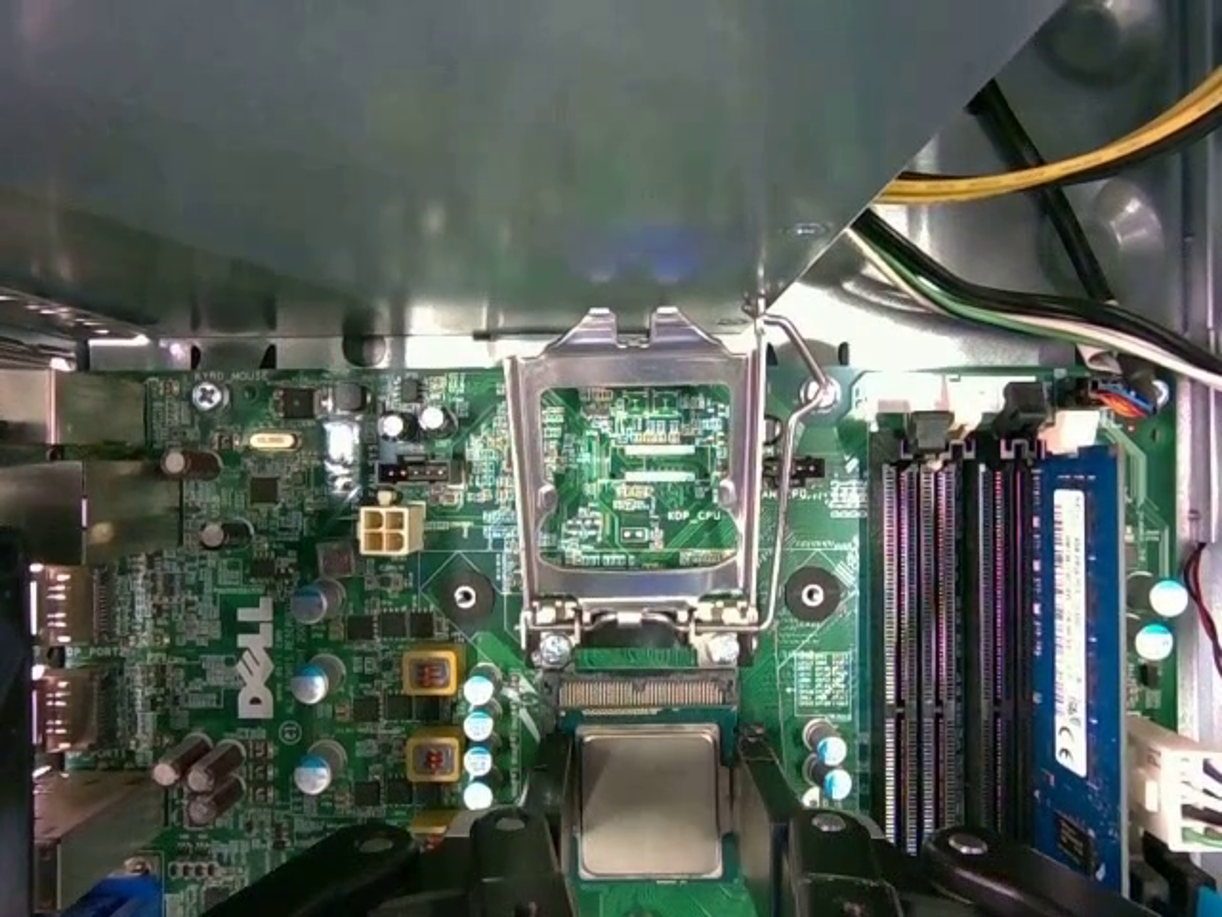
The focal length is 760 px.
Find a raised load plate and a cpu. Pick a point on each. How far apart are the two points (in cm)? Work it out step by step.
Raised load plate: at (527, 478), depth ≈ 15.6 cm
Cpu: at (652, 803), depth ≈ 15.6 cm
Difference in the image plane ≈ 7.2 cm
Depth difference = 15.6 − 15.6 = 0.0 cm
Distance = √(difference in the image plane² + depth difference²) = √(7.2² + 0.0²) = 7.2 cm
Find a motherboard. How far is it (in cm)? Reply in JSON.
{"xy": [249, 535], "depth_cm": 16.3}
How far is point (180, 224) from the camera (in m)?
0.093
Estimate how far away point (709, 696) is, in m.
0.160
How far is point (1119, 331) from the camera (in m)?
0.158
